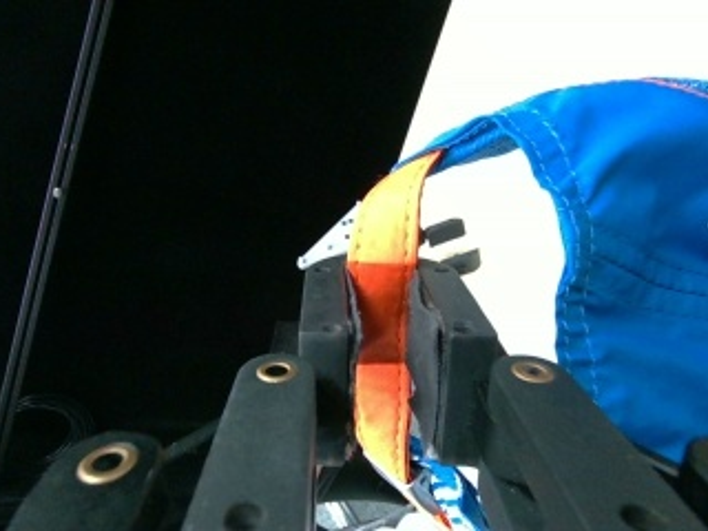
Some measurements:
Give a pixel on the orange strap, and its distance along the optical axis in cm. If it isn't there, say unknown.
x=383, y=321, 11.4 cm
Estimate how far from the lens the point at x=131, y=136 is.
Depth: 111.0 cm.
